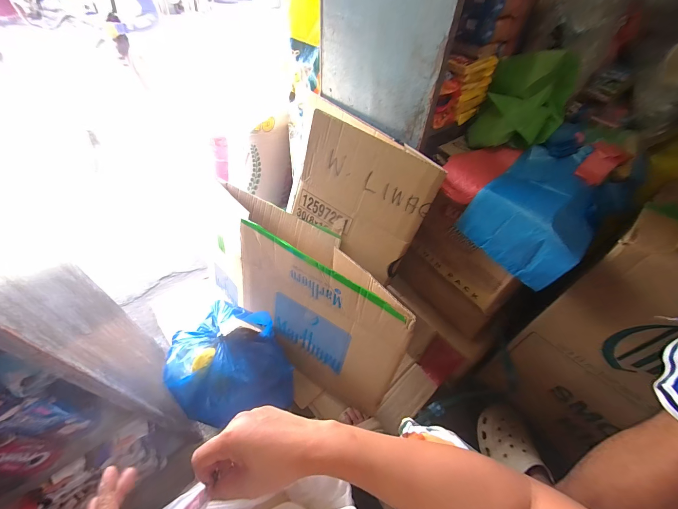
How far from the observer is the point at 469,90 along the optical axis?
50.1cm

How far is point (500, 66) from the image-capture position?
0.529 metres

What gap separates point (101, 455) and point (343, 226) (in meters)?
0.593

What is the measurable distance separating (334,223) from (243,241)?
8.92 inches

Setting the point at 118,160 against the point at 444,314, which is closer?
the point at 444,314

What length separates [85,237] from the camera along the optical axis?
2.937ft

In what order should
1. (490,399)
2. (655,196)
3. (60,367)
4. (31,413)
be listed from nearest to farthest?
(60,367), (31,413), (655,196), (490,399)

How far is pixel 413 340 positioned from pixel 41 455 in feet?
2.521

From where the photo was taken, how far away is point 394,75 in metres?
0.518

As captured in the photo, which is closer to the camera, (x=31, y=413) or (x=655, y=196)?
(x=31, y=413)

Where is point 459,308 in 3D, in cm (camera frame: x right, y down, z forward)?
(30.0, 13.6, 72.1)

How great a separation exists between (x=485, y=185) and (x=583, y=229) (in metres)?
0.158

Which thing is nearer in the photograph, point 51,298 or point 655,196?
point 51,298

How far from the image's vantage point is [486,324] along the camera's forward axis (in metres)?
0.685

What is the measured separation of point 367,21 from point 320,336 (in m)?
0.654

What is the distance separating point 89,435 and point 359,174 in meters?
0.641

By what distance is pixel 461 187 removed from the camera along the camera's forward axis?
1.675 ft

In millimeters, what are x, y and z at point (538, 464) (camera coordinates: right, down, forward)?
(430, 452, 620)

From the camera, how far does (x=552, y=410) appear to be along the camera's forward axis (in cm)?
65.7

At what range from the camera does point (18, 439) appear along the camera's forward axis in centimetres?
37.6

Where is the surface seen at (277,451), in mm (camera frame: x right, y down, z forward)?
(-57, 181, 264)

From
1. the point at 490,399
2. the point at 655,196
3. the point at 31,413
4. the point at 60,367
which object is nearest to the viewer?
the point at 60,367

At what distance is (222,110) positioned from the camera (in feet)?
3.648
